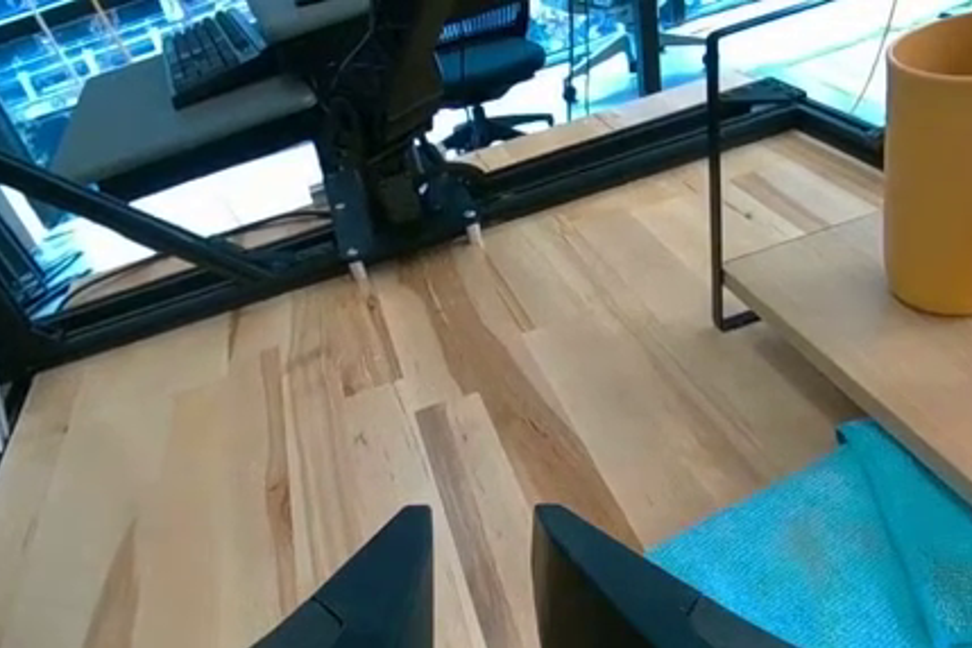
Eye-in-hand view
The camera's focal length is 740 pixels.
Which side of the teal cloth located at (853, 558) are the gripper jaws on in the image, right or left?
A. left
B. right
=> A
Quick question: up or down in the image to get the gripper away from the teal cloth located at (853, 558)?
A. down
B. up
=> B
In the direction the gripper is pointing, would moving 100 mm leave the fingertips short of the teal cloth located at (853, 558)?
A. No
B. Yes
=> B
